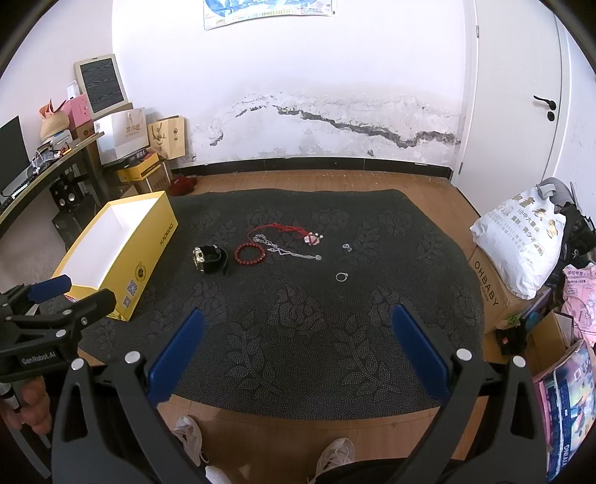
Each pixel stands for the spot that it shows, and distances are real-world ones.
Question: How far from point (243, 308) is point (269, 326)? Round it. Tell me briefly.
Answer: Around 6 centimetres.

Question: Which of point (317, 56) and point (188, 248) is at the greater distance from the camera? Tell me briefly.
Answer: Point (317, 56) is farther.

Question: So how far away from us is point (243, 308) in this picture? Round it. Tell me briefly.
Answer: Looks like 37 centimetres.

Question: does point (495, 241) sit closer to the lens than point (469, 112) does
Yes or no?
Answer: yes

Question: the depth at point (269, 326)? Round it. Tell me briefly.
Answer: Around 35 centimetres.

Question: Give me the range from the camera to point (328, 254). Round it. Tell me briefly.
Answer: I'd say 46 centimetres.

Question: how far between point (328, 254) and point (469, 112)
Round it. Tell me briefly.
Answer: approx 176 centimetres

